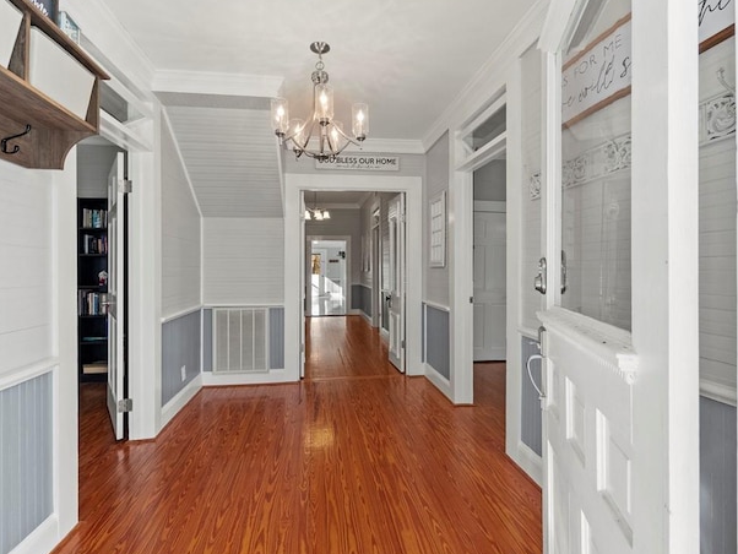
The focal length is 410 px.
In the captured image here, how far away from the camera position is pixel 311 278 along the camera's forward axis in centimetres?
1143

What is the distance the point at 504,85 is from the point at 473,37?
0.37m

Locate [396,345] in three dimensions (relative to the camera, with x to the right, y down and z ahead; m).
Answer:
(0.33, 0.83, 4.98)

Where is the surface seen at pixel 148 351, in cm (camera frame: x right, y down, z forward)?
(-154, 52, 284)

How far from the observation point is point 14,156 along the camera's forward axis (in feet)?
4.86

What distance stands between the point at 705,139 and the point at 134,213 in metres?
3.01

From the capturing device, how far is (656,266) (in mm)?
587

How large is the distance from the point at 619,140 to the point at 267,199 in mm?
3504

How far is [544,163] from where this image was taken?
126 centimetres

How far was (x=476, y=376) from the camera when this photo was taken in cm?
455

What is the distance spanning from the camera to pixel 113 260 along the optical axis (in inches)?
115

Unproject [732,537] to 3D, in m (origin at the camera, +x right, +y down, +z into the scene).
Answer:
(0.73, 0.53, 0.83)

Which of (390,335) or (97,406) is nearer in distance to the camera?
(97,406)

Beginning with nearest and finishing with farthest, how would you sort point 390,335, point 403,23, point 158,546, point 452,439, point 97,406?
point 158,546
point 403,23
point 452,439
point 97,406
point 390,335

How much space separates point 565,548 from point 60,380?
202 centimetres

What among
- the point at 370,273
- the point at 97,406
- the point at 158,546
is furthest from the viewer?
the point at 370,273

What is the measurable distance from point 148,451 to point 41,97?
2.23 metres

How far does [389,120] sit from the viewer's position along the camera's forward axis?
12.5ft

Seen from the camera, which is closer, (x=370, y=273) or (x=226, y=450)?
(x=226, y=450)

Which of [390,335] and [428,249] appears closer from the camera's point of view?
[428,249]

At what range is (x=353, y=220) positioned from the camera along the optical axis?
10.1 m

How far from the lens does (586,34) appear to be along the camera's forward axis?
103 cm

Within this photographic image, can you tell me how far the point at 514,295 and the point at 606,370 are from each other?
191 cm
